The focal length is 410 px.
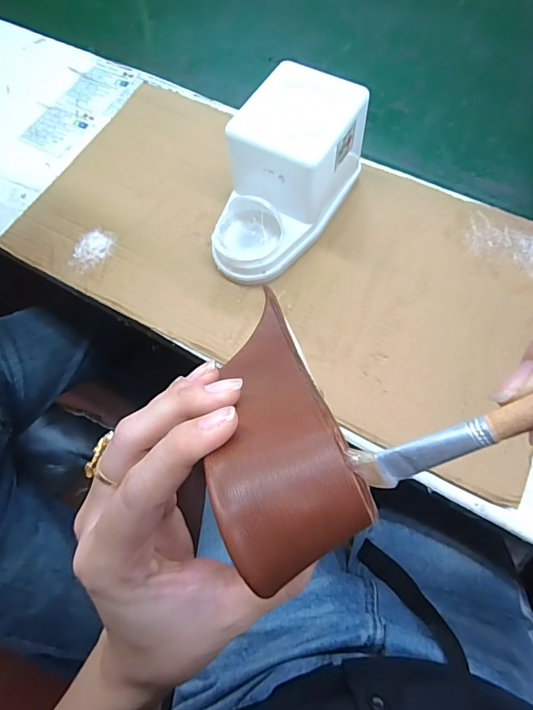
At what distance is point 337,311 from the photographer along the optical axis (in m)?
0.41

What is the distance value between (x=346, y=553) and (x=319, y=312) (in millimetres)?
310

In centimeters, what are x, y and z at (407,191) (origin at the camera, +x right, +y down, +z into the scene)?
(15.8, -18.4, 45.6)

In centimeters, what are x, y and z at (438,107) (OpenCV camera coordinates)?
(22.3, -32.1, 52.4)

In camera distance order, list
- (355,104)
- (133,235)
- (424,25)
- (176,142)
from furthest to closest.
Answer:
(424,25)
(176,142)
(133,235)
(355,104)

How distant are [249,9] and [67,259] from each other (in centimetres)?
49.3

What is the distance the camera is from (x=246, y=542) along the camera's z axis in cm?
12.6

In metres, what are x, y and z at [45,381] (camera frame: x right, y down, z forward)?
(-0.329, 0.039, 0.628)

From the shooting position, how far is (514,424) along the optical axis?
10.6 cm

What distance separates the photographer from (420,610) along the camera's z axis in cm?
40.5

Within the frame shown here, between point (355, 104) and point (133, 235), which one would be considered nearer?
point (355, 104)

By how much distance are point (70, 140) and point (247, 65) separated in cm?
25.9

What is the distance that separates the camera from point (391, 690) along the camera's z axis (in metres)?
0.25

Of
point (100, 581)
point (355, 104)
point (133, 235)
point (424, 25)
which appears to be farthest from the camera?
point (424, 25)

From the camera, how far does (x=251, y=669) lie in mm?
373

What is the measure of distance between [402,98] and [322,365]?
1.312ft

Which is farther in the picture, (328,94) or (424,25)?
(424,25)

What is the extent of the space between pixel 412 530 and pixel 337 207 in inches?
14.54

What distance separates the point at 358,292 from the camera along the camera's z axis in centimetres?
41.3

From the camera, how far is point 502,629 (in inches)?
15.75

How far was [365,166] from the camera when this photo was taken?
46.5 cm

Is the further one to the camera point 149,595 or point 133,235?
point 133,235

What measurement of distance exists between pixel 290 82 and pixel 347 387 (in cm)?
28.5
